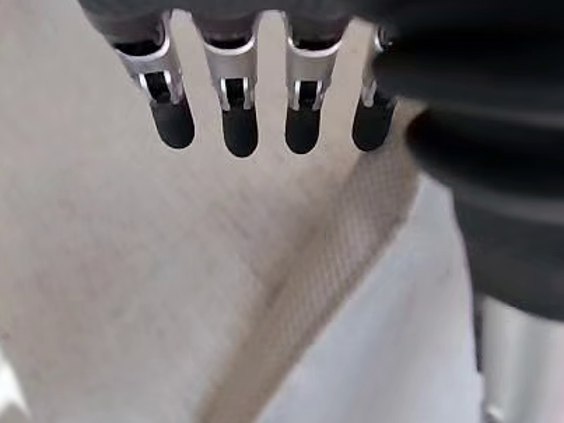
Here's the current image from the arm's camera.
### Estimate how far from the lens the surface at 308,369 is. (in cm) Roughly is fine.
Roughly 18cm.

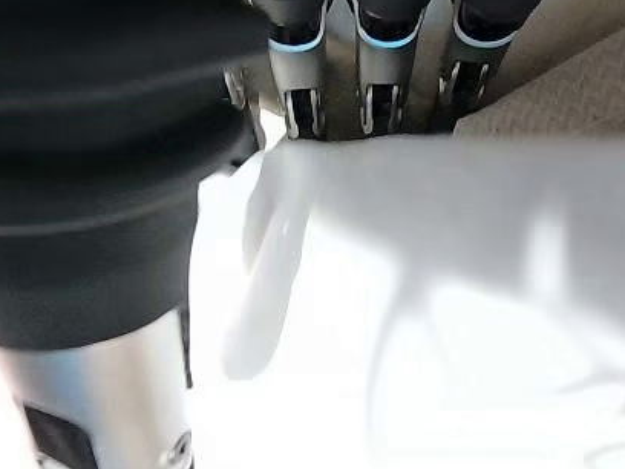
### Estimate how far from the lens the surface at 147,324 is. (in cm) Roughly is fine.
Roughly 8cm.

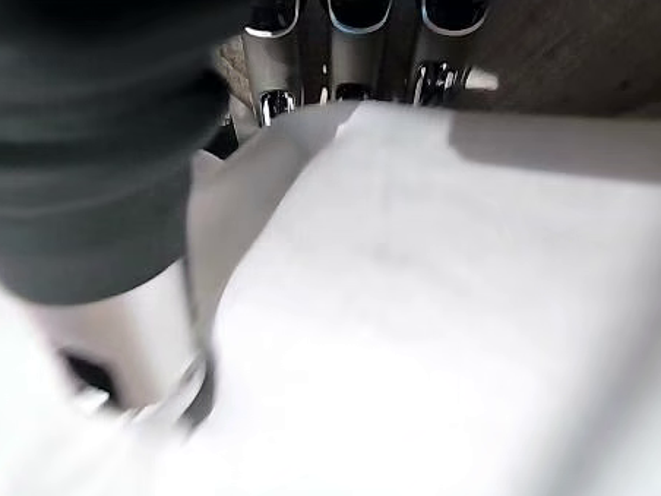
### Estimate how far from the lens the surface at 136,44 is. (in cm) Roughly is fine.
Roughly 6cm.

